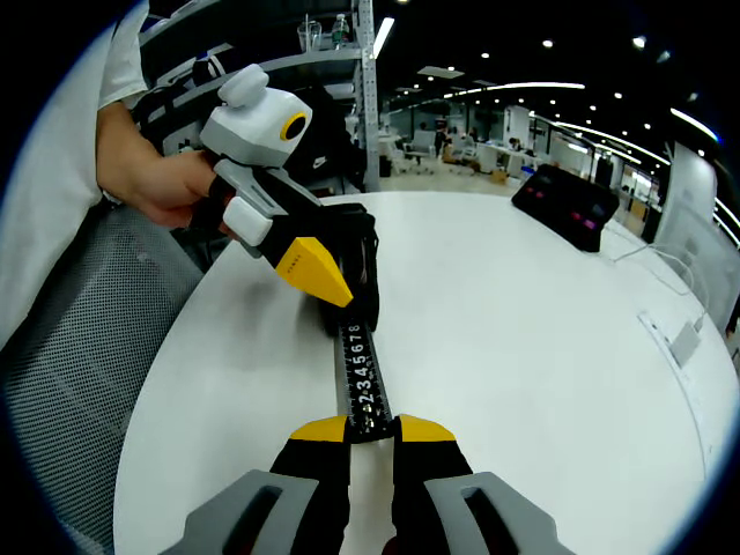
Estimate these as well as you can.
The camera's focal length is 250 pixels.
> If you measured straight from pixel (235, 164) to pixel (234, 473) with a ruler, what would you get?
8 inches.
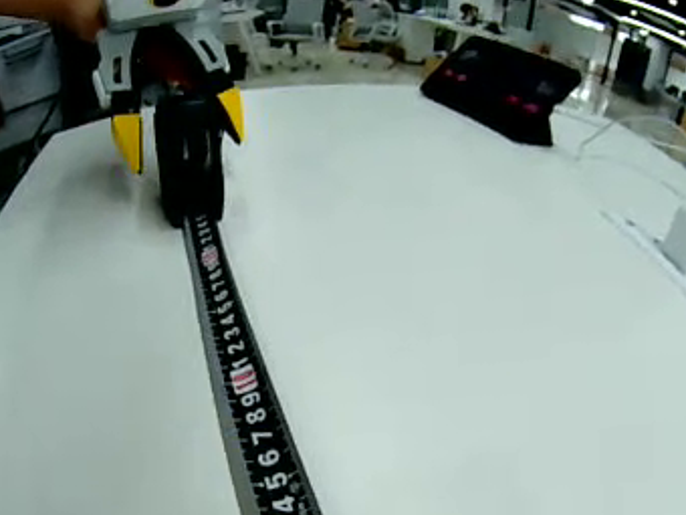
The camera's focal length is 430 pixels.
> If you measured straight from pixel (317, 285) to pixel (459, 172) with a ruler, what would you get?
9 inches.
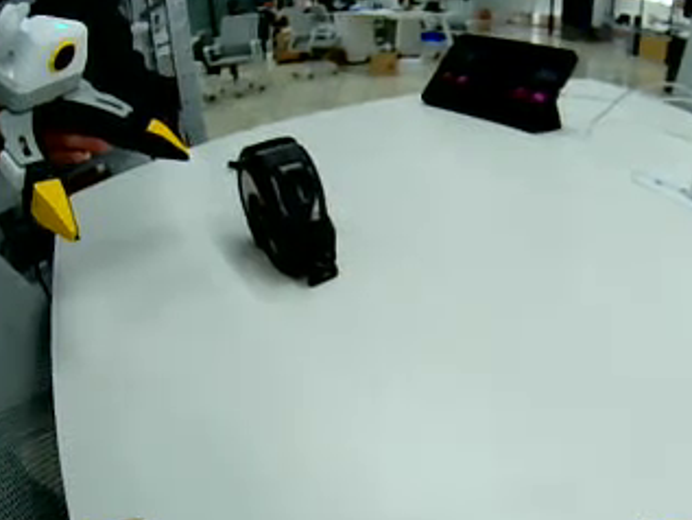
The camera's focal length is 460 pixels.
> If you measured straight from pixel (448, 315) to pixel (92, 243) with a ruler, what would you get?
14 inches.
